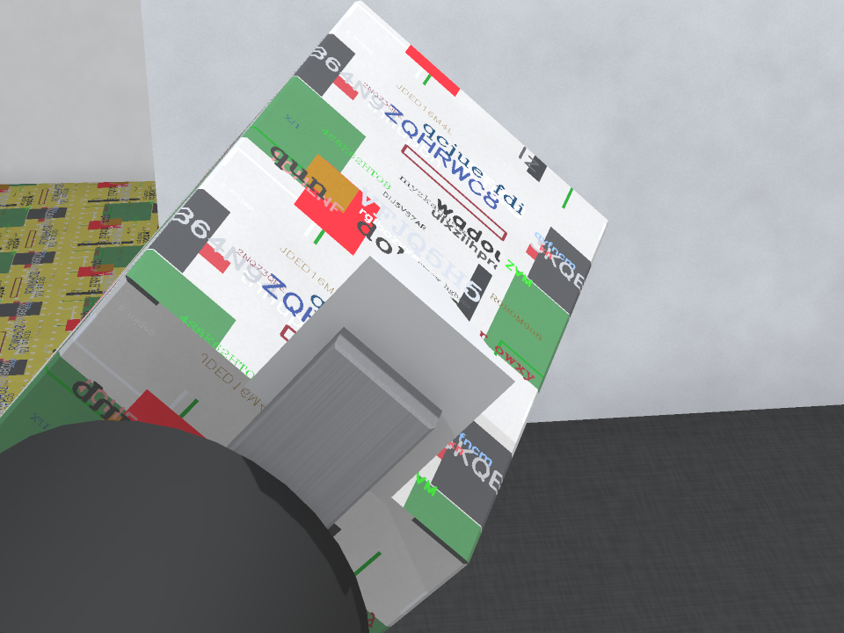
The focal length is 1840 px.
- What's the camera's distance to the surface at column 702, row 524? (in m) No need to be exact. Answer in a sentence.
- I'd say 0.83 m.
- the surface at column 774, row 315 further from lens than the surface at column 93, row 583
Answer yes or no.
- yes
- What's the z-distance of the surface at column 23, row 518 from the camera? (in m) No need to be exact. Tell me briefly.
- Somewhere near 0.25 m.
